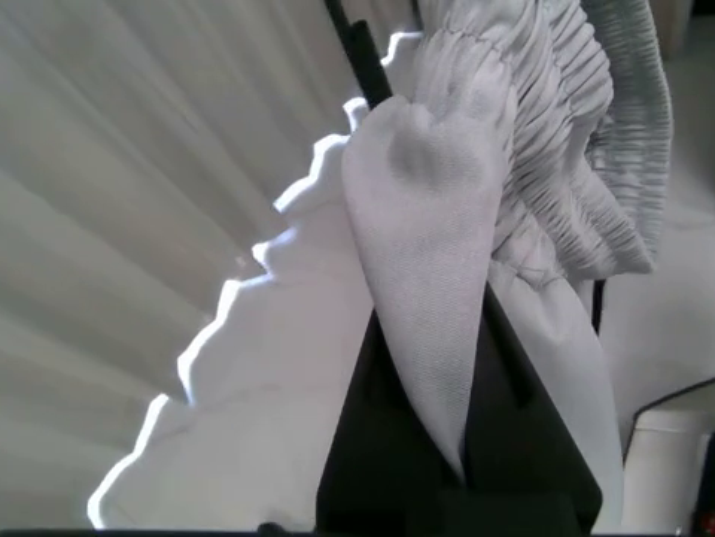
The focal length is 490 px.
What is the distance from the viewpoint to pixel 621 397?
0.975 meters

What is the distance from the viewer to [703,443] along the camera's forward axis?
68.4 cm

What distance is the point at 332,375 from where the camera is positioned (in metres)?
1.251

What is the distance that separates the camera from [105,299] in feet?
3.842

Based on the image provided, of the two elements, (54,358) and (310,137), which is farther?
(310,137)

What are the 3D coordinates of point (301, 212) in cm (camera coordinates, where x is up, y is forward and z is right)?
(18.4, 160.5, -18.0)

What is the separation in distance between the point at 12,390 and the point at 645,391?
1.324m

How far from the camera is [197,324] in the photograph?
4.662 feet

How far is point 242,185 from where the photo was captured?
1.412 m

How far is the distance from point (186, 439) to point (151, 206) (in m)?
0.615

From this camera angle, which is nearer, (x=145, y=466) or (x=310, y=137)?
(x=145, y=466)

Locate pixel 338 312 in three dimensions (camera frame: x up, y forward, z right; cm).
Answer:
(-12.1, 134.5, -4.9)

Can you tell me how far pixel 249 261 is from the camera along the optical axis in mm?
1456

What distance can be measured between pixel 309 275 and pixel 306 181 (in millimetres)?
366

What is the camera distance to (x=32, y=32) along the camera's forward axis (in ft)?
2.998

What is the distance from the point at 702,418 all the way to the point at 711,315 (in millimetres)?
403

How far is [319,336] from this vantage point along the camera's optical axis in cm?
132.9

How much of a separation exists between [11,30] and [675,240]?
144.0cm

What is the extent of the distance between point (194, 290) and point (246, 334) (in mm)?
193

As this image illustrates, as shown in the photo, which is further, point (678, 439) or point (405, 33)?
point (405, 33)

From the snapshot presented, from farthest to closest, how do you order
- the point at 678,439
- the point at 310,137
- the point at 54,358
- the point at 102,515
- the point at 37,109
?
the point at 310,137
the point at 102,515
the point at 54,358
the point at 37,109
the point at 678,439

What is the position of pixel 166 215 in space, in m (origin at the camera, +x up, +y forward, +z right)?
(0.132, 1.236, -0.476)

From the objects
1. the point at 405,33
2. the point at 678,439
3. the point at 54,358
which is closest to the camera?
the point at 678,439
